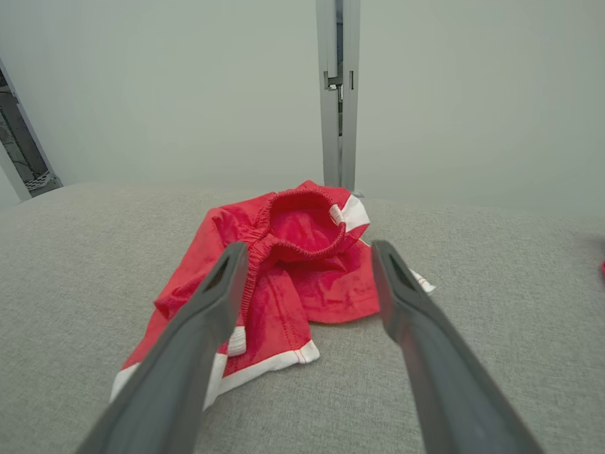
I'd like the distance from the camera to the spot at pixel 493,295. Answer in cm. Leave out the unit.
26.1
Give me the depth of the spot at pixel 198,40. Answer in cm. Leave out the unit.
66.4
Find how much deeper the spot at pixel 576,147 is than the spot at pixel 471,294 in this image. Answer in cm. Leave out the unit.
30.7
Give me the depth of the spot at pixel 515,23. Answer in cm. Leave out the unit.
50.2
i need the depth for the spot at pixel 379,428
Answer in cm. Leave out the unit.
18.2
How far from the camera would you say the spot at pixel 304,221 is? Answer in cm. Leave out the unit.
28.8
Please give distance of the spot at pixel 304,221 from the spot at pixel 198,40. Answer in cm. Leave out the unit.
59.7
